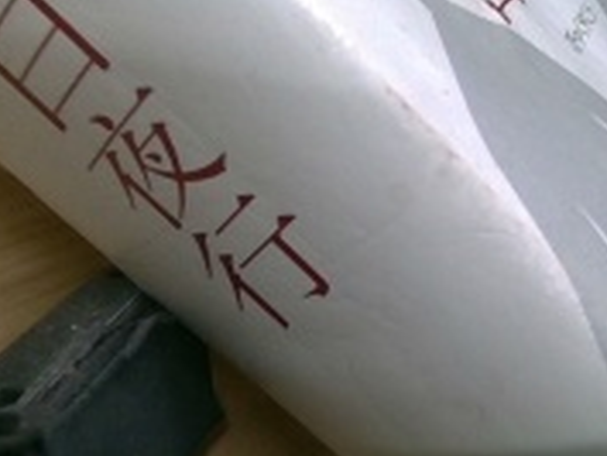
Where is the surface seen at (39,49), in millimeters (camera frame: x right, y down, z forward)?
(-21, -15, 67)

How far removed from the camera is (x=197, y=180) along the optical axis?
0.07 meters

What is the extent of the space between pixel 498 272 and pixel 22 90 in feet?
0.15

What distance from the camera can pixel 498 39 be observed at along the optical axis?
3.30 inches

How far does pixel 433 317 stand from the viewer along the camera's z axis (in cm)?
6.6

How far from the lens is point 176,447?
8.4cm

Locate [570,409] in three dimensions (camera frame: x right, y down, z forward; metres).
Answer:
(0.025, 0.017, 0.066)

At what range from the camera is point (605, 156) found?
84 millimetres

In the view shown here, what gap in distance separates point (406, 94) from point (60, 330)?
0.129 ft

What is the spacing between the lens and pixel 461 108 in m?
0.07

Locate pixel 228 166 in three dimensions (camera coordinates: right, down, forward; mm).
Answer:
(-6, -5, 66)

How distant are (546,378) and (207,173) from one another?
0.117ft

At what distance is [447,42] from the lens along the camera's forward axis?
75 millimetres

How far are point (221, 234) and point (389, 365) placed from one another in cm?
1.9

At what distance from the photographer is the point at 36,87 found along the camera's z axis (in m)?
0.07

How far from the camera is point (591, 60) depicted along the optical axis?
99 millimetres
